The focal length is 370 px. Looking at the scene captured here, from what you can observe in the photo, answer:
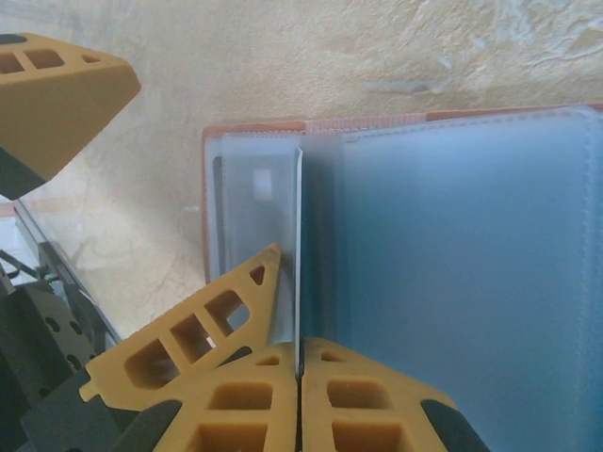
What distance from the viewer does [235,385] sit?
71 mm

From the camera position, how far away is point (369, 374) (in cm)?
7.3

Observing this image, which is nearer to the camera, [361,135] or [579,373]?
[579,373]

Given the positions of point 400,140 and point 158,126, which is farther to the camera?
point 158,126

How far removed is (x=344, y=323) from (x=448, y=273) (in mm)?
40

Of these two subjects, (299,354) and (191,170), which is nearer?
(299,354)

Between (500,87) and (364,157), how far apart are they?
0.118 feet

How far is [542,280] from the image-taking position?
7.5 centimetres

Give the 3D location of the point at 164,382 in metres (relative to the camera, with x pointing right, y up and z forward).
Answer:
(-0.034, -0.040, 0.092)

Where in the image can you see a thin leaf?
(299, 245)

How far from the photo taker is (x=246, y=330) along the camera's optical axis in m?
0.100

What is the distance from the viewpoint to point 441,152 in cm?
7.9

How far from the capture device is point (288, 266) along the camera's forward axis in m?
0.122

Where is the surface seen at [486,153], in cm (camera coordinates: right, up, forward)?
(3.7, 1.4, 7.2)

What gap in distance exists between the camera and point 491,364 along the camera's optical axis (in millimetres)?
85

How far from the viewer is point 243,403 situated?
0.239 ft

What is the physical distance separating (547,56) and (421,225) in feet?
0.137

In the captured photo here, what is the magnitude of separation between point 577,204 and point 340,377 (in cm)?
5.2
